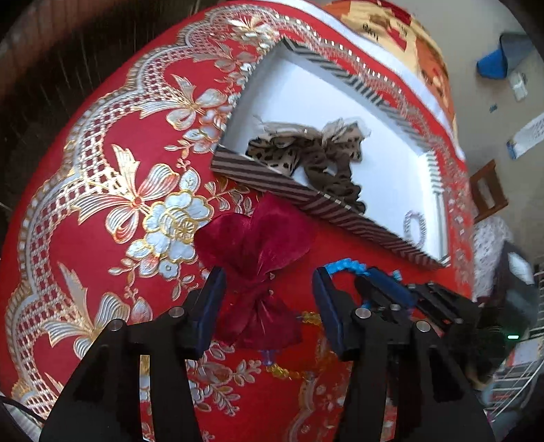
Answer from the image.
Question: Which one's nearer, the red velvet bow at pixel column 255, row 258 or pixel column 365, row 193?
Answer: When the red velvet bow at pixel column 255, row 258 and pixel column 365, row 193 are compared by distance to the camera, the closer is the red velvet bow at pixel column 255, row 258.

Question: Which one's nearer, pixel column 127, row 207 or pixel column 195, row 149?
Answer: When pixel column 127, row 207 and pixel column 195, row 149 are compared by distance to the camera, the closer is pixel column 127, row 207.

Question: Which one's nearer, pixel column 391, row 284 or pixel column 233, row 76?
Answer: When pixel column 391, row 284 and pixel column 233, row 76 are compared by distance to the camera, the closer is pixel column 391, row 284.

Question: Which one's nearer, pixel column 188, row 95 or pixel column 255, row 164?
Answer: When pixel column 188, row 95 and pixel column 255, row 164 are compared by distance to the camera, the closer is pixel column 255, row 164.

